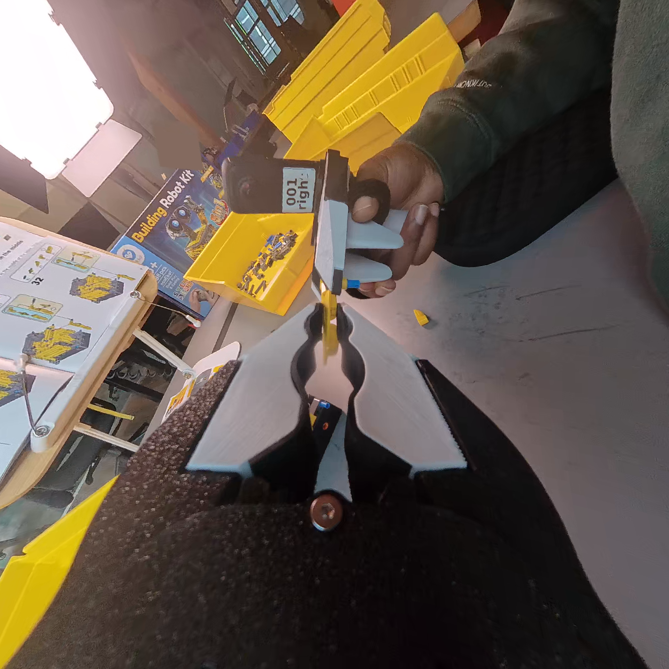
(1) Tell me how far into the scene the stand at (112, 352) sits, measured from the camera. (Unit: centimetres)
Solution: 35.6 cm.
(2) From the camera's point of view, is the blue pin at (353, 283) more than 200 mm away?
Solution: No.
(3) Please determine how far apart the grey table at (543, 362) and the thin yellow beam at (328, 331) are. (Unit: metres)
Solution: 0.145 m.
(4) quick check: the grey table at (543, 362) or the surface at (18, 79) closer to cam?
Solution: The grey table at (543, 362).
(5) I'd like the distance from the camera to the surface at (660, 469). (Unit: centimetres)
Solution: 12.8 cm.
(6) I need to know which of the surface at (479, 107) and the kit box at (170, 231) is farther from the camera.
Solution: The kit box at (170, 231).
